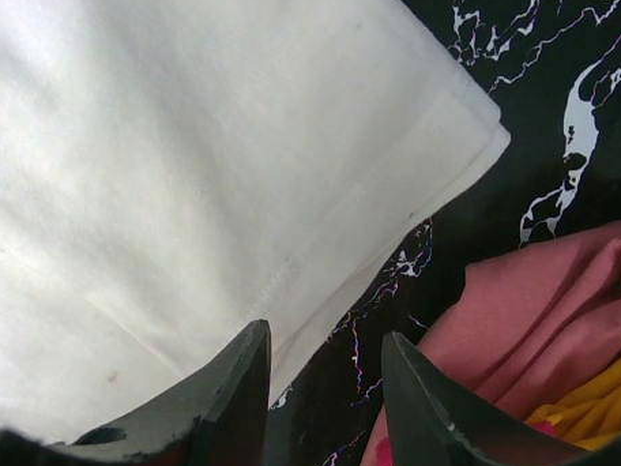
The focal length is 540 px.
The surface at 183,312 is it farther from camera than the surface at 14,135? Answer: yes
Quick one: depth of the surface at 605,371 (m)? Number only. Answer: 0.180
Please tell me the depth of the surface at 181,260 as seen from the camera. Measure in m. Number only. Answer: 0.166
